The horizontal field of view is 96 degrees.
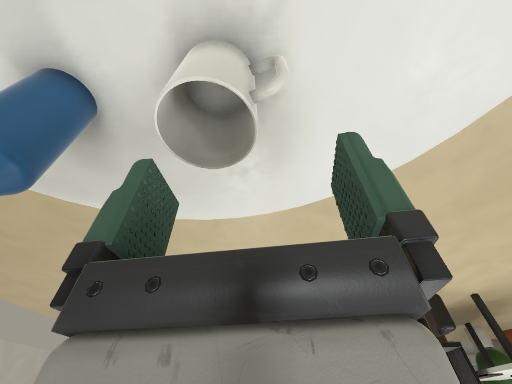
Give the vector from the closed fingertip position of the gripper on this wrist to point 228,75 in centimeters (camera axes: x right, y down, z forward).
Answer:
(-1.7, -8.3, 5.5)

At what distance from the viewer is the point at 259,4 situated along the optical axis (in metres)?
0.223

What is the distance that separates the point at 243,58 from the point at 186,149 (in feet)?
0.370

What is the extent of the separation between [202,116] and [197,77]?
0.119 meters

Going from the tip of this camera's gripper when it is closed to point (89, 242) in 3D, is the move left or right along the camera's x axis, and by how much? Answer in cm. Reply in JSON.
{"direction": "left", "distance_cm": 5.7}

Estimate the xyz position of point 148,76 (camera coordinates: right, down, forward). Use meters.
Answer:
(-0.125, -0.135, 0.270)

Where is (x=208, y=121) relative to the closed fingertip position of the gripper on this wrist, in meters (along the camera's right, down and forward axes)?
(-0.054, -0.076, 0.155)

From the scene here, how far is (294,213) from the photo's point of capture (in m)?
1.615

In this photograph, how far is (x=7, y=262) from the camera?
2.077 metres

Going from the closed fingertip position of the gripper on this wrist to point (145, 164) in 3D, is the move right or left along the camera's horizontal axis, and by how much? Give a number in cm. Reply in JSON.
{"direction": "left", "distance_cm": 5.2}

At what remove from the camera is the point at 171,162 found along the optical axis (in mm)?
363

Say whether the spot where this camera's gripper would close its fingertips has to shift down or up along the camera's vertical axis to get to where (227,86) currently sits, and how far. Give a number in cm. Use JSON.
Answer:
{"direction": "up", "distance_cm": 6.9}

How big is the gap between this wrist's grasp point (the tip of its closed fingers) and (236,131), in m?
0.148

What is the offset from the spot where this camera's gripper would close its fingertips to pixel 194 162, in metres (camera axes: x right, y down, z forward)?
(-0.057, -0.019, 0.100)

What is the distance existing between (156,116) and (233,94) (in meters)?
0.122

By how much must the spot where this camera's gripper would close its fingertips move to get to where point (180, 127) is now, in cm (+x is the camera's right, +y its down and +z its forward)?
(-7.5, -5.7, 11.2)

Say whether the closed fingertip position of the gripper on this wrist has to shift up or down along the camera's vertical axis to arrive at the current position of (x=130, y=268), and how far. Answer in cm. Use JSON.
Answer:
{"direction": "down", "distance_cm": 3.4}

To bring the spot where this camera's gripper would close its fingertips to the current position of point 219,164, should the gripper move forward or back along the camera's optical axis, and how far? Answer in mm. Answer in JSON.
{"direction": "forward", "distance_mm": 104}

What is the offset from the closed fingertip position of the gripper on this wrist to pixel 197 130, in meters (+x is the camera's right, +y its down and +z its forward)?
(-0.062, -0.060, 0.133)

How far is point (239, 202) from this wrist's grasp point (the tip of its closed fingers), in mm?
306
